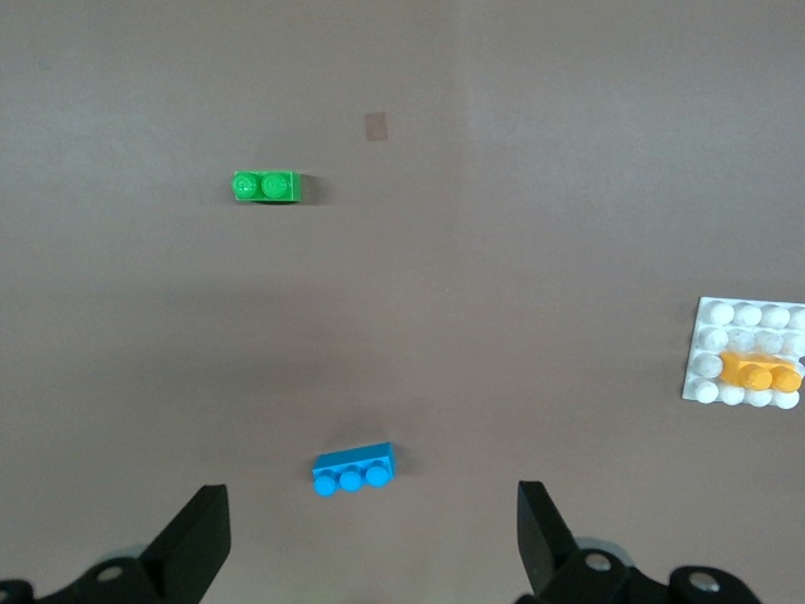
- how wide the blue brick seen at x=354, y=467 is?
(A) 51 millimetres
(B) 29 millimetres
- (A)
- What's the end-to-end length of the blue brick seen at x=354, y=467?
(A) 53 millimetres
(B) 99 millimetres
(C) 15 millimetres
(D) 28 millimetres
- (B)
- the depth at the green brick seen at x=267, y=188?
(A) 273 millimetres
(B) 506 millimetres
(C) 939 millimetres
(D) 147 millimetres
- (B)
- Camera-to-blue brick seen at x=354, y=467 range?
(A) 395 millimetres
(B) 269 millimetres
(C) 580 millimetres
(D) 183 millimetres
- (C)
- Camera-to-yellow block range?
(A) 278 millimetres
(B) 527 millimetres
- (B)
